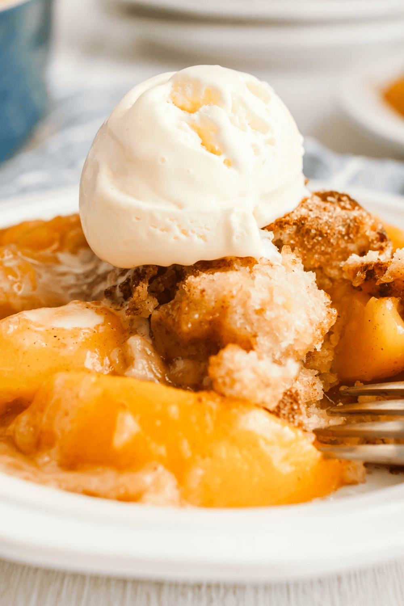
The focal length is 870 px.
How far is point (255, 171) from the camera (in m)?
0.214
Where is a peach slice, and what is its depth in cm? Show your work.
Position in the image: (175, 440)
Edges: (28, 409), (343, 477)
Size in pixels = sqrt((343 - 28)^2 + (477 - 409)^2) = 322 px
Actual size: about 6.8 cm
Distance = focal length * actual size / size in pixels = 870 * 6.8 / 322 = 18.4 cm
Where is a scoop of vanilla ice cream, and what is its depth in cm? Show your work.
Position in the image: (191, 171)
Edges: (83, 225), (292, 118)
Size in pixels = sqrt((292 - 83)^2 + (225 - 118)^2) = 235 px
Actual size: about 5.7 cm
Distance = focal length * actual size / size in pixels = 870 * 5.7 / 235 = 21.1 cm
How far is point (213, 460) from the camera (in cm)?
18.0
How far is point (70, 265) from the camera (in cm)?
24.8
